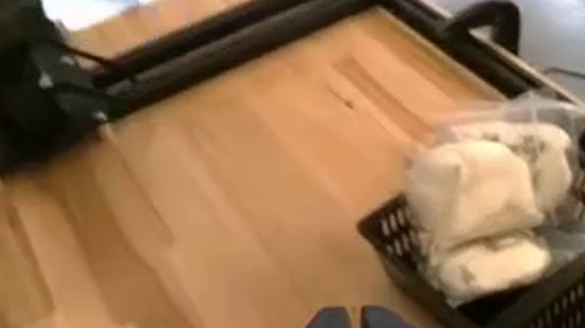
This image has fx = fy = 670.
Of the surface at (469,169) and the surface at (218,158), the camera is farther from the surface at (218,158).
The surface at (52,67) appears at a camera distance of 62 cm.
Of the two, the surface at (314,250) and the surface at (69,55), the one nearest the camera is the surface at (314,250).
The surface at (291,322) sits 45 cm from the camera.
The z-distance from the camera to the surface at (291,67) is 66 cm.
